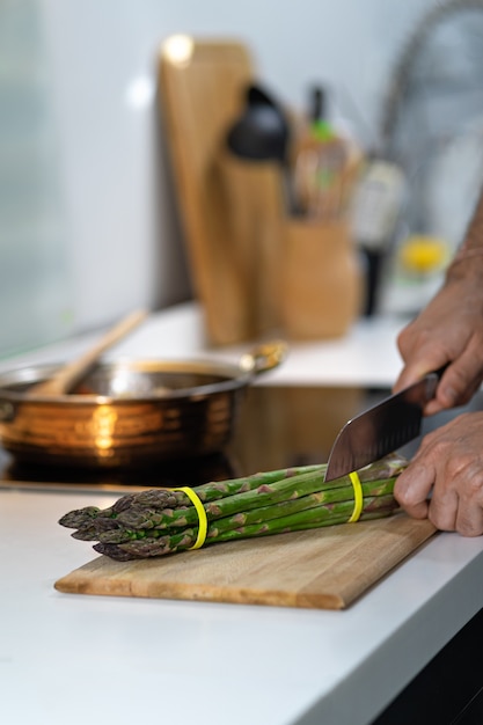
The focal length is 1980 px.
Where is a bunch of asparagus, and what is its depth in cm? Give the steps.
Pixel: (233, 510)
Edge pixels: (73, 534), (393, 485)
Size in the image = sqrt((393 - 73)^2 + (534 - 485)^2) = 324 px
True size: about 21.5 cm
Distance from the camera = focal length * true size / size in the image = 1980 * 21.5 / 324 = 131.4 cm
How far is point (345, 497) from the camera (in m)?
1.350
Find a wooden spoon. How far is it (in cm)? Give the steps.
Pixel: (86, 359)
Edge pixels: (31, 396), (146, 312)
Size in the image = sqrt((146 - 31)^2 + (396 - 312)^2) = 142 px
True size: about 11.7 cm
Distance from the camera = focal length * true size / size in the image = 1980 * 11.7 / 142 = 163.1 cm
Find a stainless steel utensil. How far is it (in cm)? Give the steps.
Pixel: (381, 429)
Edge pixels: (326, 475), (441, 374)
Size in the image = sqrt((441 - 326)^2 + (475 - 374)^2) = 153 px
True size: about 11.0 cm
Distance from the camera = focal length * true size / size in the image = 1980 * 11.0 / 153 = 142.4 cm
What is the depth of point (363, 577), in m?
1.237
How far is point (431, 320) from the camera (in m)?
1.565
